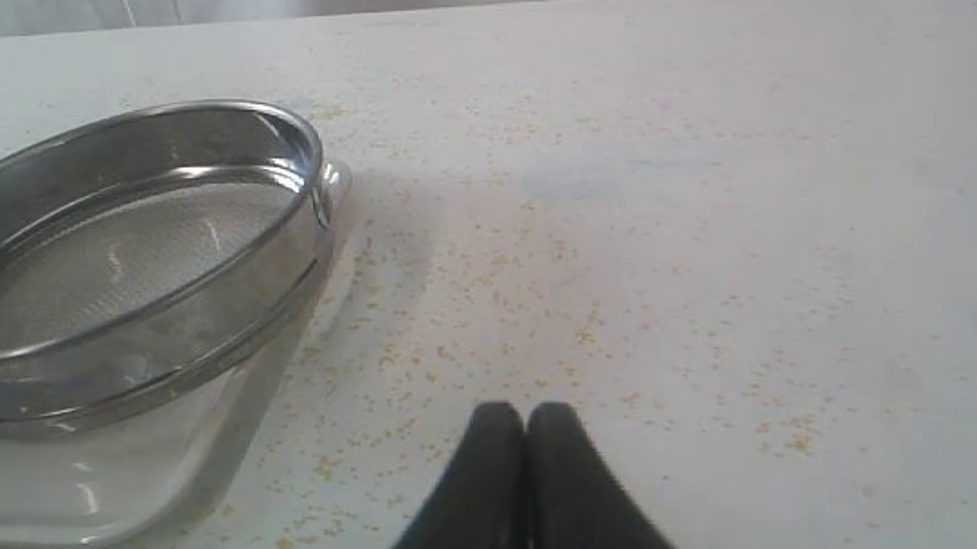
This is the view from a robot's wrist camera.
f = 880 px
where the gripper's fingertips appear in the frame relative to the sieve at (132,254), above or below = below
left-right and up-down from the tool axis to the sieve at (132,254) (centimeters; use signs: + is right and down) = (-19.4, 9.8)
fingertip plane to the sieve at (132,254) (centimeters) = 33.7
